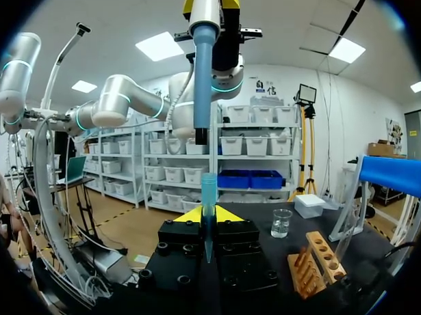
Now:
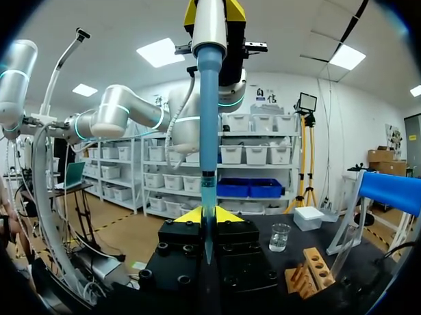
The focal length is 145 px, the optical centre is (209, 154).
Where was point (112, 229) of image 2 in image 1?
[114, 224]
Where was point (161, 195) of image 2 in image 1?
[163, 187]
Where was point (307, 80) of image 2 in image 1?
[306, 73]
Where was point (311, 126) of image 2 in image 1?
[311, 118]
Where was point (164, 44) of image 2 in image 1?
[163, 38]
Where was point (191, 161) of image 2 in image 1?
[191, 153]
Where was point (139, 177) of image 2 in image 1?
[140, 171]
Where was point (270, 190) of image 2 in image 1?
[270, 182]
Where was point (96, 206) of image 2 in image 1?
[97, 200]
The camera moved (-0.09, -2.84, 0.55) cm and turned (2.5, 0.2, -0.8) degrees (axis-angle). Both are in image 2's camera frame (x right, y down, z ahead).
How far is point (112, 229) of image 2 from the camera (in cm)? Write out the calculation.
In image 1: (114, 224)
Lens distortion: too large to triangulate
Depth ~ 149.7 cm
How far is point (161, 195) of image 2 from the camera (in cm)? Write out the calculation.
In image 1: (163, 187)
Lens distortion: small
Without the rotation = (163, 187) rotated by (-2.5, -0.2, 0.8) degrees = (161, 193)
Parallax in y = 193 - 195 = -2 px, too small to triangulate
Depth ~ 241.1 cm
